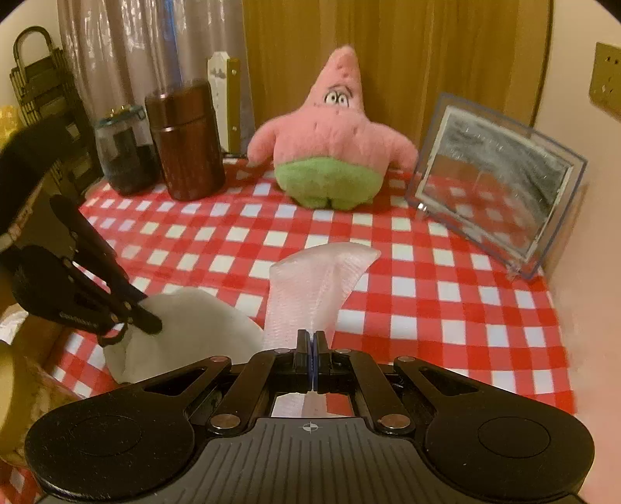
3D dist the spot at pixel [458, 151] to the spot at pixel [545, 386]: 30.0 cm
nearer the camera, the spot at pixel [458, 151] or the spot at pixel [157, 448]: the spot at pixel [157, 448]
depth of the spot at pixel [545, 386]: 20.5 cm
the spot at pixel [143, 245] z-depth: 37.9 cm
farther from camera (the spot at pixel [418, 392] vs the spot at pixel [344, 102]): the spot at pixel [344, 102]
